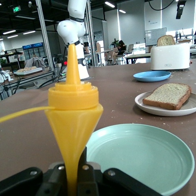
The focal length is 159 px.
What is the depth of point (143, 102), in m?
0.54
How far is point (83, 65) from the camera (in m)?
1.11
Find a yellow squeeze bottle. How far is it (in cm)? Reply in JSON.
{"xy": [73, 118], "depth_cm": 10.7}
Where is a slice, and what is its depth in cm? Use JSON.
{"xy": [167, 94], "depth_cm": 51.7}
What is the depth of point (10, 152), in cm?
37.2
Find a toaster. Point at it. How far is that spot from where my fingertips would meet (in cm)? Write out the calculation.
Where the fingertips would meet: at (78, 156), depth ≈ 16.4 cm
Toaster: at (170, 56), depth ≈ 97.6 cm
Ahead = object depth - fingertip depth = 97.6 - 16.4 = 81.2 cm
Right of the fingertips ≈ 51.5 cm
Down from the fingertips ≈ -32.0 cm
Total distance = √(ahead² + right² + down²) = √(81.2² + 51.5² + (-32.0)²) = 101.3 cm
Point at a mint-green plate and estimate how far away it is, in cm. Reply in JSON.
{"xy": [140, 157], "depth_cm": 29.3}
